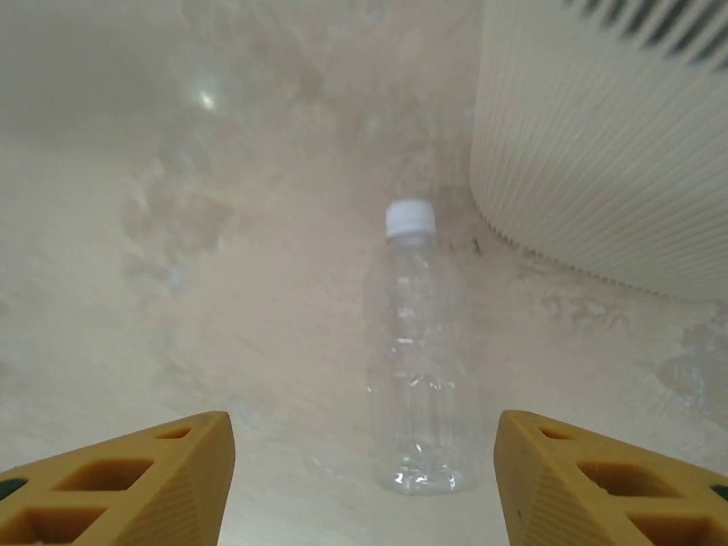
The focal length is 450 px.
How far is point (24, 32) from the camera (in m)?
0.399
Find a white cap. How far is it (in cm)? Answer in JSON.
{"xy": [411, 215], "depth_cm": 26.9}
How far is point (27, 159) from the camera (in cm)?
36.6
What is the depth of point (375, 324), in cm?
27.6
